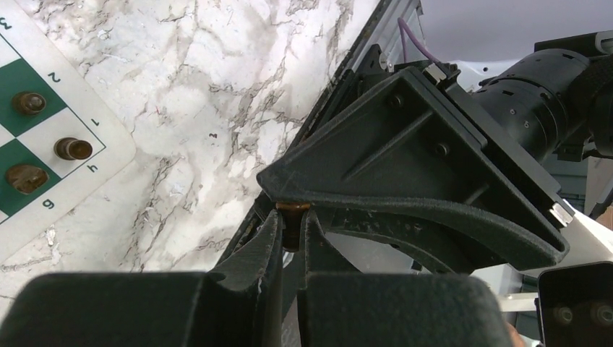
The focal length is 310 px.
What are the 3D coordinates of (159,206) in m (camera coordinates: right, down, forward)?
(-0.137, 0.027, 0.284)

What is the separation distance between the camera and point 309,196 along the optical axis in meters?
0.133

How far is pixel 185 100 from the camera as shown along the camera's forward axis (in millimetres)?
294

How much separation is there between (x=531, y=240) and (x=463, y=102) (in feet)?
0.213

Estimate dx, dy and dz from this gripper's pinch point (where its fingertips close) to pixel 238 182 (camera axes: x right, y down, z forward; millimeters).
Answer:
(-72, -13, 203)

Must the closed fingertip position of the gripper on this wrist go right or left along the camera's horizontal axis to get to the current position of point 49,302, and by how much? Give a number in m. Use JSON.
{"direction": "left", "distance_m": 0.020}

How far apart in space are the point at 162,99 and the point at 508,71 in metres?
0.267

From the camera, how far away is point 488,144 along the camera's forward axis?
0.139 meters

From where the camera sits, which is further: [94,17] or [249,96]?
[249,96]

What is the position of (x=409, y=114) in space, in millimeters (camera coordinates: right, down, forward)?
(46, -29, 144)

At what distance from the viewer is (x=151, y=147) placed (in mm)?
273

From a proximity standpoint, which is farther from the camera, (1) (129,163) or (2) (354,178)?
(1) (129,163)

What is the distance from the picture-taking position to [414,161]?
0.143 meters

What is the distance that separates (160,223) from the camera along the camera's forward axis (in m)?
0.286

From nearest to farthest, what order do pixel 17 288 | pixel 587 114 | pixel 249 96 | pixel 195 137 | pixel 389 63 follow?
pixel 587 114, pixel 17 288, pixel 195 137, pixel 249 96, pixel 389 63

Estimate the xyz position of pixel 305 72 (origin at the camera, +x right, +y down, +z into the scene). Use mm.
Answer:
(-6, -141, 422)

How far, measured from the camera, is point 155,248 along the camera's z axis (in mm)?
285

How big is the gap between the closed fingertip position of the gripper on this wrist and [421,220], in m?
0.072

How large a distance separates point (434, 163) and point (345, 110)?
47 millimetres

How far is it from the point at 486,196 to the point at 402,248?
57 mm

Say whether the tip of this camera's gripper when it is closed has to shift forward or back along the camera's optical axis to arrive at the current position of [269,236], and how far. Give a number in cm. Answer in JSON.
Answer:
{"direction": "back", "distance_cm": 4.3}

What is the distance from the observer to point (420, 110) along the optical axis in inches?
5.48

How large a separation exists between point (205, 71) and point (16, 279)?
0.726 feet

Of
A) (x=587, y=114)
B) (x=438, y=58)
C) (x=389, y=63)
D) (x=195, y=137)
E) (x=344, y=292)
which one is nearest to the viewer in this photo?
(x=344, y=292)

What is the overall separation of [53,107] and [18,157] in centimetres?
4.0

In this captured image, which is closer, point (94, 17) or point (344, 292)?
point (344, 292)

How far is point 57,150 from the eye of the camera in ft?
0.719
